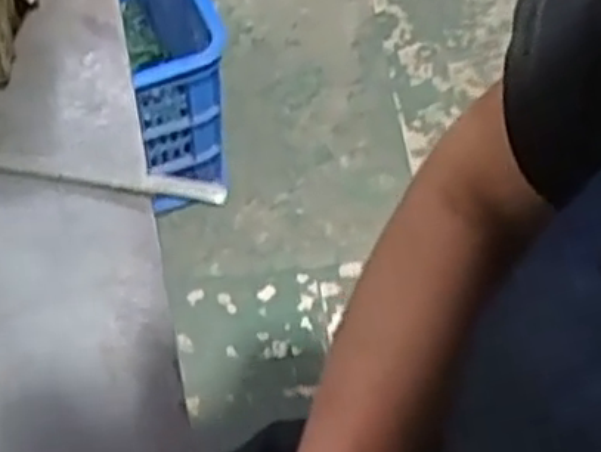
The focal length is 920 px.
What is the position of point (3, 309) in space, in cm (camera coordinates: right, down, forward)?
(-15.0, 4.2, 45.1)

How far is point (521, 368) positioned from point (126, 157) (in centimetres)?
27.2

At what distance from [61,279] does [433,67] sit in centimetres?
103.5

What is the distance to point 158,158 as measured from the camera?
1181 mm

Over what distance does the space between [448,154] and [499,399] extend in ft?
0.385

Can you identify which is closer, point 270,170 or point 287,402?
point 287,402

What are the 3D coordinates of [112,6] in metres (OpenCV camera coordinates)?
(-0.113, -0.132, 0.548)

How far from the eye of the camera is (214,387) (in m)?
1.186

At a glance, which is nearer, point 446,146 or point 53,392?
point 446,146

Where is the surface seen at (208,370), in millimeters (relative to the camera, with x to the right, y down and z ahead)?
(-120, 189, 1197)

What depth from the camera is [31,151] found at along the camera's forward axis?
0.496m

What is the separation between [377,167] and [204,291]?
313mm

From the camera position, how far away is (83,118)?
0.514 m

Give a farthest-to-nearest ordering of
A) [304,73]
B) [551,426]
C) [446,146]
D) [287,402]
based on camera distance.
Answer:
[304,73], [287,402], [446,146], [551,426]

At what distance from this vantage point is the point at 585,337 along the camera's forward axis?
10.75 inches

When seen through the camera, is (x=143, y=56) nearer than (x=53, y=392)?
No

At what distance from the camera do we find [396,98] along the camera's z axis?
54.61 inches

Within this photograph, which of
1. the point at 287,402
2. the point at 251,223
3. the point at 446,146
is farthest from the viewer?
the point at 251,223

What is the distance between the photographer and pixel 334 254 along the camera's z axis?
4.265 feet

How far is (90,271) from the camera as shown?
0.467 meters

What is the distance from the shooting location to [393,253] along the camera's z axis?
38.1 cm

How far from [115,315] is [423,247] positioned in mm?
170

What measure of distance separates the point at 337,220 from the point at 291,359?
225mm
